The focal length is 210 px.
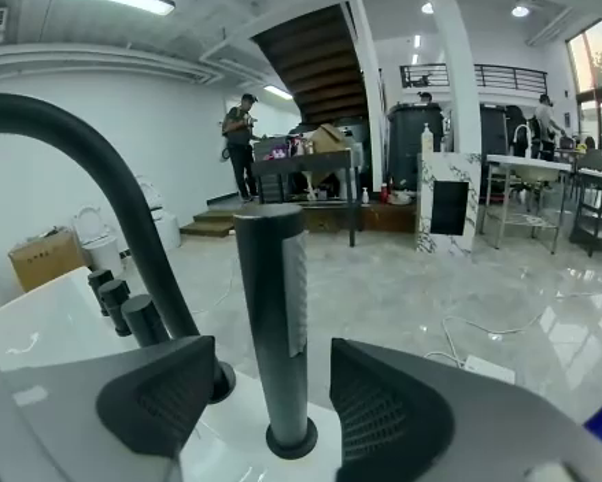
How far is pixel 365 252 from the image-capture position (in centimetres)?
180.0

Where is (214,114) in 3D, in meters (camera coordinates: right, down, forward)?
(-1.612, -2.472, 3.415)

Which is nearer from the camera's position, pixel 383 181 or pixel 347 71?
pixel 383 181

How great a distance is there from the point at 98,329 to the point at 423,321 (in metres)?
1.283

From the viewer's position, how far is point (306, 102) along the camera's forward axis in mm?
3474

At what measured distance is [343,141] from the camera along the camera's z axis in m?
2.135

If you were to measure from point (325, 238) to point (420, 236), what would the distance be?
90.6cm

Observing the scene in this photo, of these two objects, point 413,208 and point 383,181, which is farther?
point 383,181

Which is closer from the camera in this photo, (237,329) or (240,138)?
(237,329)

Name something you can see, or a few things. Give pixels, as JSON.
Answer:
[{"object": "curved spout", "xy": [43, 132]}]

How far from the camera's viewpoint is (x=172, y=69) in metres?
2.257

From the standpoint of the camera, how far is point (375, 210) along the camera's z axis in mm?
2173

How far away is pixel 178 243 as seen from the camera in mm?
2434

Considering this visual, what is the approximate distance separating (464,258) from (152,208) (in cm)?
350.9

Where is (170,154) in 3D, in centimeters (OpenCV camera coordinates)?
(-199.4, -137.3, 270.1)

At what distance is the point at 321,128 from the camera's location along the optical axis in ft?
6.814

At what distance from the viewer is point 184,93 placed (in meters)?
2.731

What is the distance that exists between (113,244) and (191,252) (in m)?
0.868
